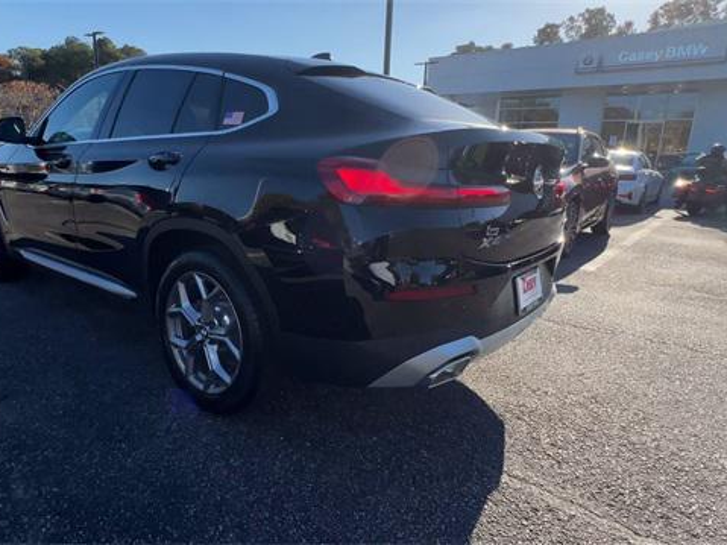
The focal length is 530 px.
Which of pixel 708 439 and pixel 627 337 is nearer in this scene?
pixel 708 439

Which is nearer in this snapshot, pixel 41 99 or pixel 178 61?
pixel 178 61

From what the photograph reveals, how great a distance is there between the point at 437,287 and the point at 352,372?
487 mm

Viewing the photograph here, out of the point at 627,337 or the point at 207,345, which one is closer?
the point at 207,345

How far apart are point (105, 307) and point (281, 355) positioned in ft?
8.07

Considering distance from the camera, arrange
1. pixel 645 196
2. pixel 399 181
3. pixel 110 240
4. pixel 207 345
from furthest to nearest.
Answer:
pixel 645 196
pixel 110 240
pixel 207 345
pixel 399 181

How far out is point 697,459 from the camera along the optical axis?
2.52 metres

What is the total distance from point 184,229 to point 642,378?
9.33 ft

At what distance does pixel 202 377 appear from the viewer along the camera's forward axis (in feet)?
8.80

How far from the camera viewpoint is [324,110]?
2334mm

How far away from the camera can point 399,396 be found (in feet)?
9.64

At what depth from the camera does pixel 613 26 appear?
6590 cm

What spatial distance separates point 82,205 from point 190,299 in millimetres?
1185

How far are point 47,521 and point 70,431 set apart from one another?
61 cm

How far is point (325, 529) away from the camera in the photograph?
196cm

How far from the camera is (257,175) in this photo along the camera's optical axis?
227 centimetres

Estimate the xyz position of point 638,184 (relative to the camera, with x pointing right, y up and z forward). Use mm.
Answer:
(5524, 1776, 10938)

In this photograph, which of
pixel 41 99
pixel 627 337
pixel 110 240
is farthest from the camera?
pixel 41 99

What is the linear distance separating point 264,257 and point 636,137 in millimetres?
25268

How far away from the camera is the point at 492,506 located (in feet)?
6.96

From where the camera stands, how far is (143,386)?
289 cm

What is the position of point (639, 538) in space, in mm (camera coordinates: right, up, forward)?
(1018, -981, 2006)

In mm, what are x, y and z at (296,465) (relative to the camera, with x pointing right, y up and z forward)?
(-293, -841, 2306)
